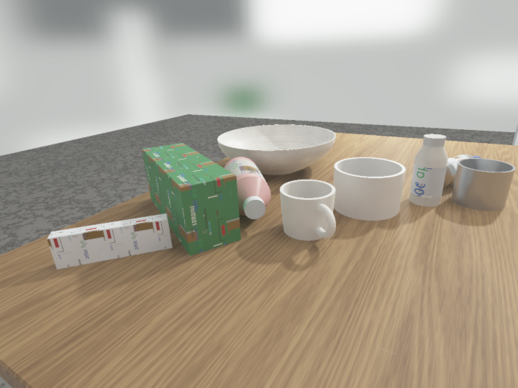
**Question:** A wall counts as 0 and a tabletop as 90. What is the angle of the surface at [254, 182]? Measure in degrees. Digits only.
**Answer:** 55

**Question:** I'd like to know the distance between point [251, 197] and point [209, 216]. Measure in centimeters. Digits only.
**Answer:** 7.6

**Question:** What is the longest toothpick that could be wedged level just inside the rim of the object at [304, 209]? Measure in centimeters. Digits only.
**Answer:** 6.6

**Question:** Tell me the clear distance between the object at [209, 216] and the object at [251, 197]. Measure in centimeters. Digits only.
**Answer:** 1.5

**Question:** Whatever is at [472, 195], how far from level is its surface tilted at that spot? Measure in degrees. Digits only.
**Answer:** 89

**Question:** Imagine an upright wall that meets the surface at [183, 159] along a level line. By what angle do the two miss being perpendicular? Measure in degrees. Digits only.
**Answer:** 0

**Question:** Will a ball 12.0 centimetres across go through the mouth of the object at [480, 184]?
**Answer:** No.

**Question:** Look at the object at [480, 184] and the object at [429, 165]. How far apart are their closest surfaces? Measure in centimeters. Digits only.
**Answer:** 2.1

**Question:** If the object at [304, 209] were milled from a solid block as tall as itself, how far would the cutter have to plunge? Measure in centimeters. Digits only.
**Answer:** 5.9

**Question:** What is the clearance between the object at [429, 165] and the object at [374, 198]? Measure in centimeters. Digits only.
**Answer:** 2.6

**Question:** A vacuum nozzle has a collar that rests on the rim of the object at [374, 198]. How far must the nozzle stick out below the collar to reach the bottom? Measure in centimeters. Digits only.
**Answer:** 6.2

